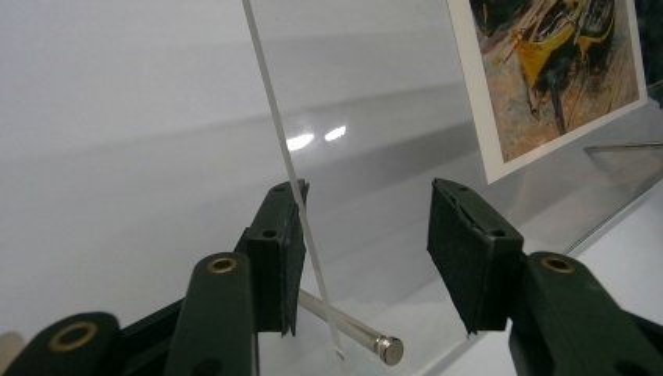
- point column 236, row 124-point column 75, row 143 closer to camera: point column 75, row 143
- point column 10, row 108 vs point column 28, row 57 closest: point column 10, row 108
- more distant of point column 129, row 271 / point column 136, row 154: point column 136, row 154
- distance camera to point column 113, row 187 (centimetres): 16.8
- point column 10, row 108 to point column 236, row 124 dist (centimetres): 12.0
